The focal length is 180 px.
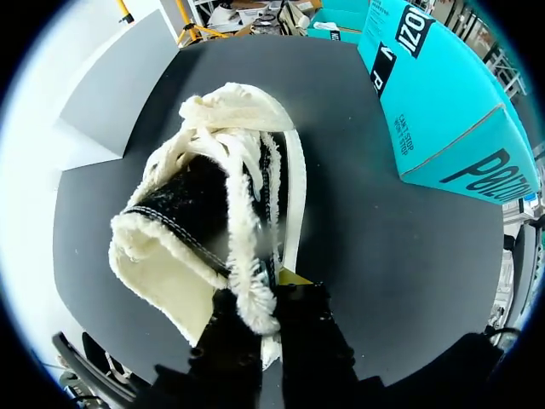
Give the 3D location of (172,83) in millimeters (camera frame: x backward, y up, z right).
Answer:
(-228, 213, -179)

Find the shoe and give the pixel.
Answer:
(205,221)

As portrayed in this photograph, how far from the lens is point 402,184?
0.166 meters

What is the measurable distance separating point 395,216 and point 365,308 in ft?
0.339

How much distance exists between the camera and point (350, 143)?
179mm

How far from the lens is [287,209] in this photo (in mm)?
136

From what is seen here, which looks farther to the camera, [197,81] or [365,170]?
[197,81]

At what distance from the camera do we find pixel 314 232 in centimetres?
16.4

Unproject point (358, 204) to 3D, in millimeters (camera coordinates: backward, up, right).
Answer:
(-166, -1, 86)

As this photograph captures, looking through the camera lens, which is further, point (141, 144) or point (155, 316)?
point (141, 144)

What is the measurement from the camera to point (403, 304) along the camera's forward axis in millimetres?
139

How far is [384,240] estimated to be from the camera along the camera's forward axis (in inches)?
6.15

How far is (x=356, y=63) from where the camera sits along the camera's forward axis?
0.689 feet

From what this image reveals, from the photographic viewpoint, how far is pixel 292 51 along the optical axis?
22.2 cm

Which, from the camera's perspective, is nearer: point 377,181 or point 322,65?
point 377,181

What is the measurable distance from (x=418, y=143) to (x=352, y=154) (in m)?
0.077

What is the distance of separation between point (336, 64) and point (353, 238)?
0.262m

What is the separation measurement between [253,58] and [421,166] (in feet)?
0.935
